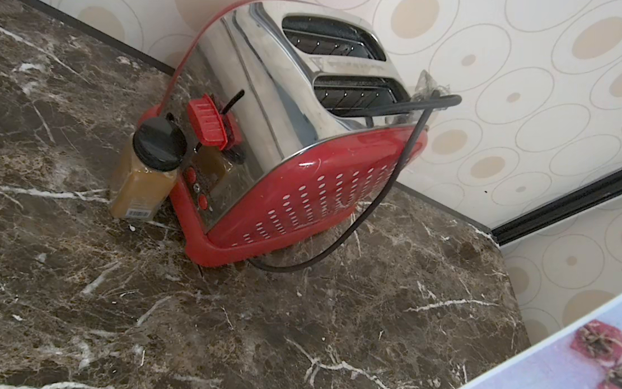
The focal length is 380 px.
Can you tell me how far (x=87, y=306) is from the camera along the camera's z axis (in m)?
0.300

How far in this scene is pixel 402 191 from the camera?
710 millimetres

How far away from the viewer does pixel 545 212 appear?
851 millimetres

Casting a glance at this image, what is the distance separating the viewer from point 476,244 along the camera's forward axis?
798mm

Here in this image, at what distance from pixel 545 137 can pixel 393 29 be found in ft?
1.176

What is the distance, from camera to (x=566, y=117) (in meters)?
0.671

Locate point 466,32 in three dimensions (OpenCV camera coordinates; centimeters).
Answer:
(19.9, -19.7, 53.9)

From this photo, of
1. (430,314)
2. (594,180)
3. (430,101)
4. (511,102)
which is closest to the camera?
(430,101)

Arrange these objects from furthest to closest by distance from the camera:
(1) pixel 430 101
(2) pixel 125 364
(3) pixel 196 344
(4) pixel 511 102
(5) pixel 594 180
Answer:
1. (5) pixel 594 180
2. (4) pixel 511 102
3. (1) pixel 430 101
4. (3) pixel 196 344
5. (2) pixel 125 364

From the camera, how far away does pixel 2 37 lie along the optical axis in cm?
36.6

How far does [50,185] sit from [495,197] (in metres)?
0.798

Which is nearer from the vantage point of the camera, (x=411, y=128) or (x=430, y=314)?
(x=411, y=128)

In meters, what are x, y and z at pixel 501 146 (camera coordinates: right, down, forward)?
(0.329, -0.076, 0.715)

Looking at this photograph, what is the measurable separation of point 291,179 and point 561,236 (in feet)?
2.477

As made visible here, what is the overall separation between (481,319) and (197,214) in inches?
21.58

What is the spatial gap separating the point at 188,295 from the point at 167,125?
159 millimetres

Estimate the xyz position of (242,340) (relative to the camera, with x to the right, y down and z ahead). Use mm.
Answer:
(-73, 143, 378)

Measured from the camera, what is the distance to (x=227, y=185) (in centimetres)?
33.0

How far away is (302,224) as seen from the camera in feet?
1.364

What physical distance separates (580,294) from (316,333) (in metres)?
0.602

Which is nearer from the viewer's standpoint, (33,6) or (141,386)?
(141,386)

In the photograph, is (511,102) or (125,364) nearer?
(125,364)

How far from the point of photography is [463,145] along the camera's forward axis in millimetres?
710
